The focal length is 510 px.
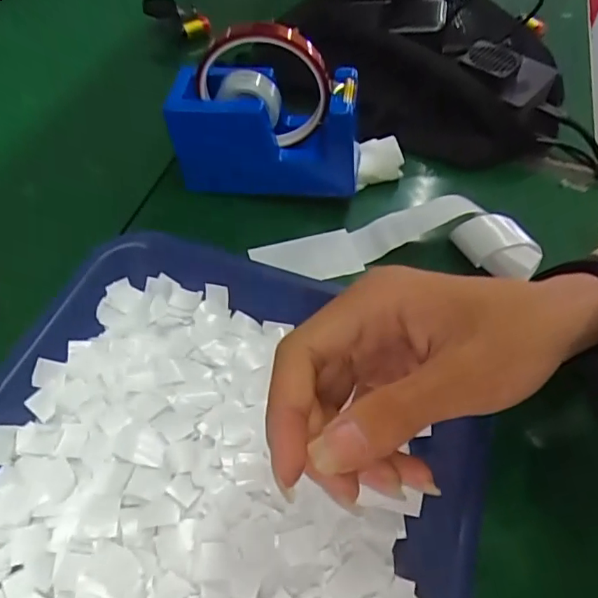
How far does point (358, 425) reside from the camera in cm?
16.7

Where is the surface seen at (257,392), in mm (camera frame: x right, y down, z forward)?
(-24, 53, 291)

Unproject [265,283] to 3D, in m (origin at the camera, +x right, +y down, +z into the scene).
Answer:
(-0.020, -0.009, 0.316)

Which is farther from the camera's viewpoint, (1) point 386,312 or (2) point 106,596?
(2) point 106,596

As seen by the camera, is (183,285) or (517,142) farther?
(517,142)

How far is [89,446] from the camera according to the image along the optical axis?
262mm

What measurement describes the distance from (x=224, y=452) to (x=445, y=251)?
21.3 cm

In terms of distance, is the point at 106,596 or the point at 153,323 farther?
the point at 153,323

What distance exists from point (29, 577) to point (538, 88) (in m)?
0.485

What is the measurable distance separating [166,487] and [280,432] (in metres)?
0.109

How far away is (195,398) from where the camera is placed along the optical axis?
286 mm

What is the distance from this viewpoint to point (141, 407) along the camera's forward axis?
27.7 cm

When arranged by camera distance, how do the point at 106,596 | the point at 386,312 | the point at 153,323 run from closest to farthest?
1. the point at 386,312
2. the point at 106,596
3. the point at 153,323

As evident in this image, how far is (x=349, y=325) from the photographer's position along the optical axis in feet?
0.613

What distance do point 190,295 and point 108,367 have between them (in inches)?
2.64

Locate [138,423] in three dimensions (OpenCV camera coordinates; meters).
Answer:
(-0.084, 0.065, 0.269)

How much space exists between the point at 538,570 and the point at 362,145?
307 millimetres

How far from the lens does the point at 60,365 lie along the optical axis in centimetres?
28.7

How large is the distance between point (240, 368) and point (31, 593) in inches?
5.63

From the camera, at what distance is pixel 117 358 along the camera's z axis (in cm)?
29.6

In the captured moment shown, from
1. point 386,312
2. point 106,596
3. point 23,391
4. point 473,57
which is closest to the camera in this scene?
point 386,312

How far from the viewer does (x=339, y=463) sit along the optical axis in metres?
0.164

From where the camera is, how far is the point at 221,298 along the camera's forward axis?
12.69 inches
